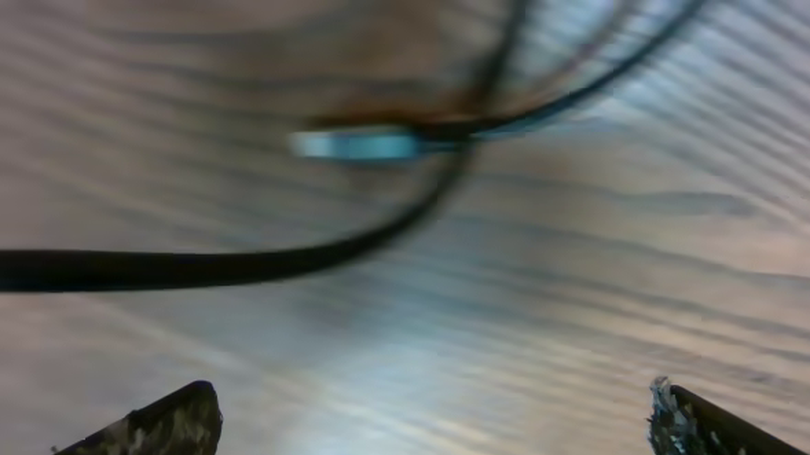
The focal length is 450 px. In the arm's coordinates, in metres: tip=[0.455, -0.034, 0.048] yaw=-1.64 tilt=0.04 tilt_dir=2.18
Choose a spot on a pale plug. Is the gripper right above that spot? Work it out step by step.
Pale plug: pixel (363, 142)
Going straight down, the gripper lands at: (441, 280)
Gap right in the picture ~ -0.020 m
Gap up in the picture ~ 0.045 m
Picture right, in the arm's axes = (cos(yaw), sin(yaw)) = (cos(-1.64), sin(-1.64)) = (-0.069, -0.998)
Picture up, in the arm's axes = (-sin(yaw), cos(yaw)) = (0.998, -0.069)
Move = gap right * picture right + gap up * picture up = -0.020 * (-0.069, -0.998) + 0.045 * (0.998, -0.069) = (0.046, 0.017) m
Goal = tip + move = (0.455, -0.034) + (0.046, 0.017) = (0.501, -0.017) m
Length of the move = sqrt(0.046**2 + 0.017**2) = 0.049 m
Lined up (within 0.02 m)? 0.049 >= 0.02, so no
